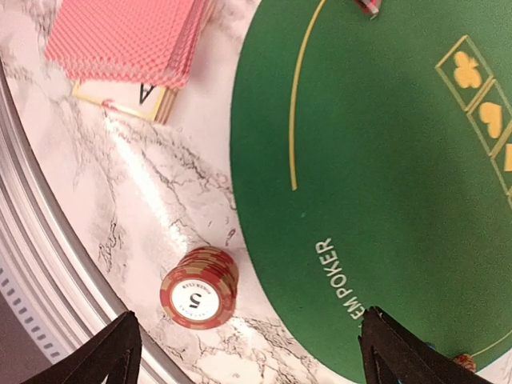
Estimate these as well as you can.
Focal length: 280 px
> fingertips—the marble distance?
about 0.117 meters
